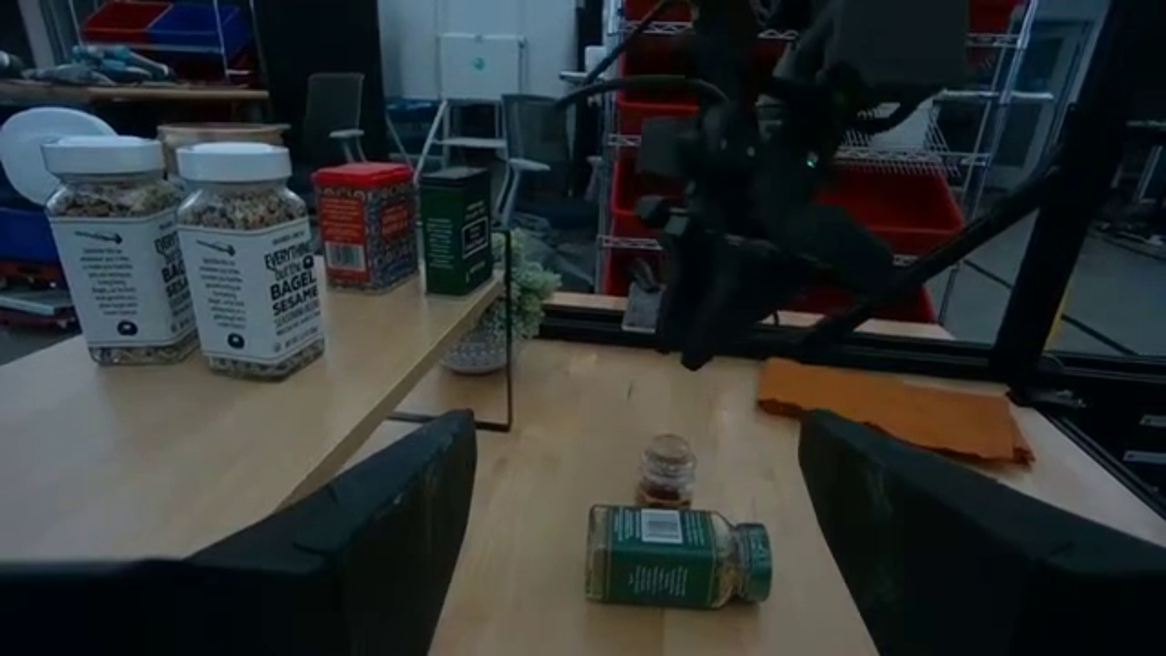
Q: Is it false that the spice jar at column 112, row 206 sits left of the photo's centre?
A: No.
Q: If the image were spun half a turn in its own plane, would the green-lidded jar at column 675, row 558 lie to the right or left of the spice jar at column 112, row 206?
A: Left.
